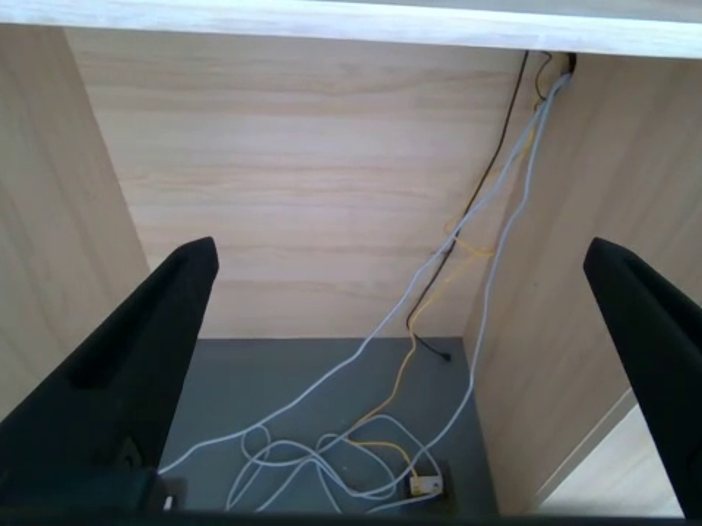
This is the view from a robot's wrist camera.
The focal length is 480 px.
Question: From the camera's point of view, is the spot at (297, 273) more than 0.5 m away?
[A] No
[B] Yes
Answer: B

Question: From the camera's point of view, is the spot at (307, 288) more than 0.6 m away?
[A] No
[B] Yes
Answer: B

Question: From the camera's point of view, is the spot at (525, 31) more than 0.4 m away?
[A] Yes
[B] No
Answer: B

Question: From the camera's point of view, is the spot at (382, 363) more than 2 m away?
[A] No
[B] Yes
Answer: A

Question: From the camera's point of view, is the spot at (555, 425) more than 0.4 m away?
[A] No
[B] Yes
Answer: B

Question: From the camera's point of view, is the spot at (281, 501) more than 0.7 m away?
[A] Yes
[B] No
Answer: A

